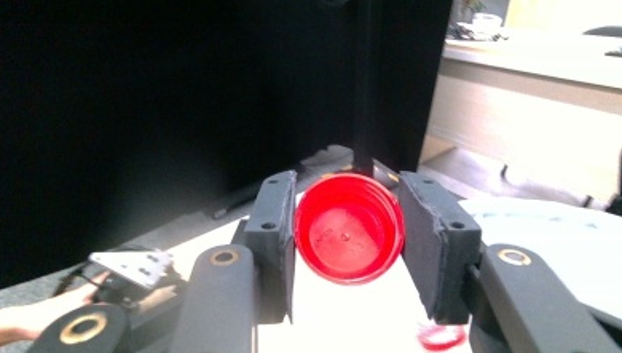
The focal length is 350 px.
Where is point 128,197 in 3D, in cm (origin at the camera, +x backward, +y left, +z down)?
(-139.1, 72.8, 8.3)

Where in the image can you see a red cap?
[346,237]

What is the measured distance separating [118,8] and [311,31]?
791mm

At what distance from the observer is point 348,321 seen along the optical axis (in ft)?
1.54

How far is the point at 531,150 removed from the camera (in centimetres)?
151.6

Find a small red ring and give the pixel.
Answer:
(440, 337)

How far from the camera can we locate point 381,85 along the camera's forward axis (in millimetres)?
1655

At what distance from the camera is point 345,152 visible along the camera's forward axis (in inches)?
85.98

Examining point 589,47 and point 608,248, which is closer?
point 608,248

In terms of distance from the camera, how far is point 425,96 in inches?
57.83

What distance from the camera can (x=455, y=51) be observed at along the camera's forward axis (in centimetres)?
165.6

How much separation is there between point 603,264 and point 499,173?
2.00 m

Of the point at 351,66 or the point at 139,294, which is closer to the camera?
the point at 139,294

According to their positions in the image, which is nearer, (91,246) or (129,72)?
(129,72)

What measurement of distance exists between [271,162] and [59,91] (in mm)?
926

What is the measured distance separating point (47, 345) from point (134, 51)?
4.389 feet

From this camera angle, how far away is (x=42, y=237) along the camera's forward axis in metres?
1.25

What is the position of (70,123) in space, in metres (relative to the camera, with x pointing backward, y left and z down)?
(-1.154, 0.794, -0.174)

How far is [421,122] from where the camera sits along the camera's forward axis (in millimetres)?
1534
